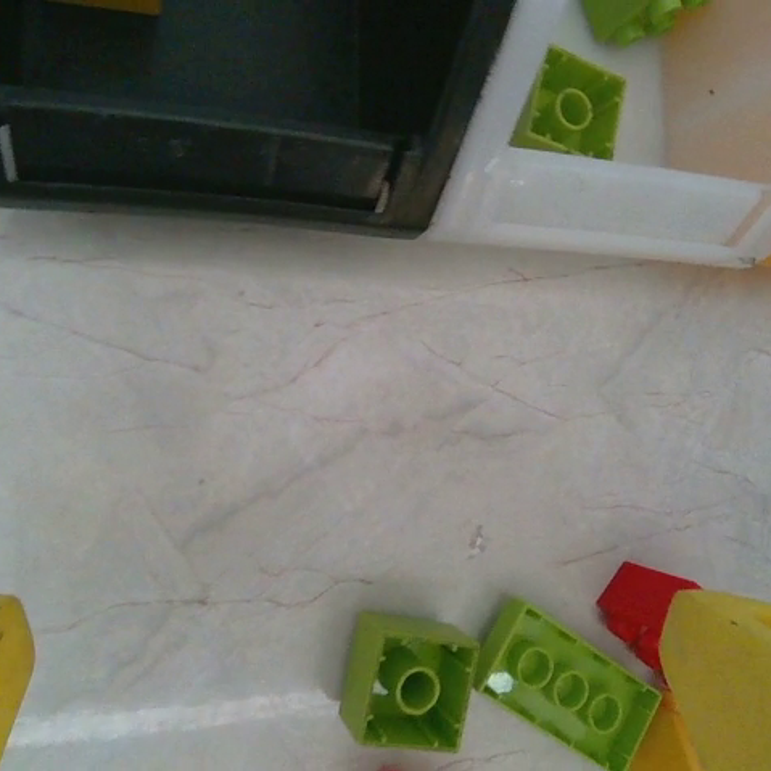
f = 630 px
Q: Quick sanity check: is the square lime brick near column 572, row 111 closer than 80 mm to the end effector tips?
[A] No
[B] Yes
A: [A] No
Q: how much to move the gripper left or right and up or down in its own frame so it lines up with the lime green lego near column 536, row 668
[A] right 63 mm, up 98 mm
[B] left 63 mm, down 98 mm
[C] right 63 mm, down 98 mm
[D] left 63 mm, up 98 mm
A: [C] right 63 mm, down 98 mm
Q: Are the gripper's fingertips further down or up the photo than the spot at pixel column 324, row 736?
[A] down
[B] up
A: [B] up
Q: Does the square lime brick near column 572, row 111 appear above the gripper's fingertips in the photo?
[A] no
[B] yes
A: [B] yes
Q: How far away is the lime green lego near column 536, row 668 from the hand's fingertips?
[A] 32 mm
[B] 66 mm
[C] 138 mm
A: [C] 138 mm
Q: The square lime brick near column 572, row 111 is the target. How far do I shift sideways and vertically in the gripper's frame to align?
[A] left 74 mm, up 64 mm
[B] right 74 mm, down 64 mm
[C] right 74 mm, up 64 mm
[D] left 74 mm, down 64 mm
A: [C] right 74 mm, up 64 mm
